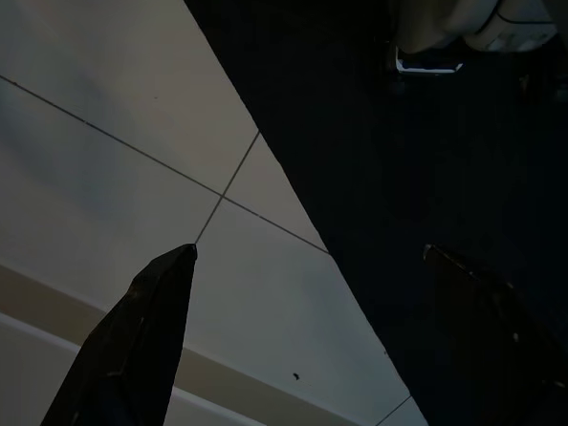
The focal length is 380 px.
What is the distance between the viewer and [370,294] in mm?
769

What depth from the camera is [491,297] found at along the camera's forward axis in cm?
7.9

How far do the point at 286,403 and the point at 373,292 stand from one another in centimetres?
38.8

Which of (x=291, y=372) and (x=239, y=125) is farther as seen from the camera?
(x=291, y=372)

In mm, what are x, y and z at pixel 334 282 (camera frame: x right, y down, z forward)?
(100, 138, 761)

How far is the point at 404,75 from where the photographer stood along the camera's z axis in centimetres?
58.1

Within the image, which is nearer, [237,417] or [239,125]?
[239,125]

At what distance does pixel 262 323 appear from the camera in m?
0.806

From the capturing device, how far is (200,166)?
0.644 m

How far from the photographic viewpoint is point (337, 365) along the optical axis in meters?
0.873

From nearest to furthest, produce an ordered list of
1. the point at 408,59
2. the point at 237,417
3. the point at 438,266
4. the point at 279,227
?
the point at 438,266
the point at 408,59
the point at 279,227
the point at 237,417

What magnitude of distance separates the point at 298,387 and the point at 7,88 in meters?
0.831

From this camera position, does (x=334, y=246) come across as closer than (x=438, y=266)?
No

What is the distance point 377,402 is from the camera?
94.2 cm

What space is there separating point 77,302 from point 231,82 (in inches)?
22.38

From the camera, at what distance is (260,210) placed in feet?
2.237

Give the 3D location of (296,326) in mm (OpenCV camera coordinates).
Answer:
(28, 242, 812)

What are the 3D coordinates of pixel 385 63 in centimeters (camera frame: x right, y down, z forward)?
(15.2, -22.2, 56.8)

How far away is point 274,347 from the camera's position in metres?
0.838

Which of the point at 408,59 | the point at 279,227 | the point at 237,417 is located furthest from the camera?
the point at 237,417

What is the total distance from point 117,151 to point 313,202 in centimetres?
34.3

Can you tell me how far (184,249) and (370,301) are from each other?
725mm

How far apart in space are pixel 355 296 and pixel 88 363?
747mm
